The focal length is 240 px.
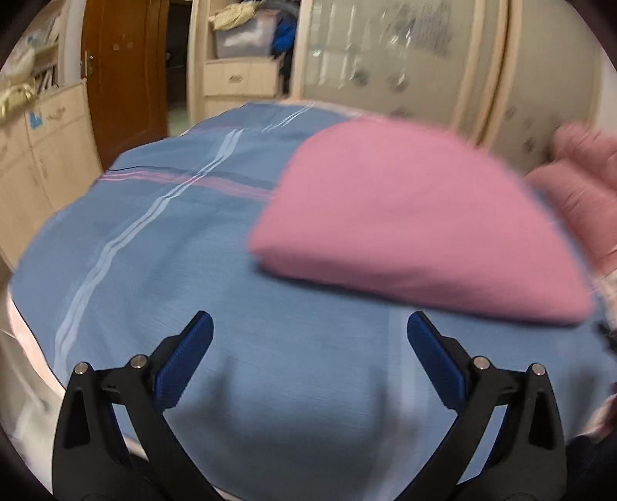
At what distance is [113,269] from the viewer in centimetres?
18.0

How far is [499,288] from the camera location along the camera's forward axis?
7.06 inches

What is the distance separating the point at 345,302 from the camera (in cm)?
20.8

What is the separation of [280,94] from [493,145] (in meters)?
1.121

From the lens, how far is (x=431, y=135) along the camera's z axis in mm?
322

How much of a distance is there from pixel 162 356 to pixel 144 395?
0.022 meters

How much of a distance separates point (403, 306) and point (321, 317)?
82mm

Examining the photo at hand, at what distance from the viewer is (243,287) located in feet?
0.653

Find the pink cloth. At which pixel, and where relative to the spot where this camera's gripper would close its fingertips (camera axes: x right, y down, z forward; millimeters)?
[405, 227], offset (89, -51, 73)

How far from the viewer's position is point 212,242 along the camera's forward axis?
0.751 ft

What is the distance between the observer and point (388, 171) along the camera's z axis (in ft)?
0.839

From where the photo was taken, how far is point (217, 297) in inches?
7.30

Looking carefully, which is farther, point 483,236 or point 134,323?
point 483,236

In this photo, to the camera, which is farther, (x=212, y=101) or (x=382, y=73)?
(x=212, y=101)

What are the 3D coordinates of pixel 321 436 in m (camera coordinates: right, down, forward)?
(0.009, 0.132, 0.125)

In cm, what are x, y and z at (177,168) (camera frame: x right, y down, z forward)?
(-22.2, -13.1, 34.4)

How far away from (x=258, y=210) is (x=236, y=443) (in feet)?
0.794

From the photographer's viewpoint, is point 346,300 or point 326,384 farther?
point 346,300

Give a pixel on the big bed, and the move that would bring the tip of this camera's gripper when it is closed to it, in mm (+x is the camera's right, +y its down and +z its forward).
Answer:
[154,270], offset (-145, -11, 58)
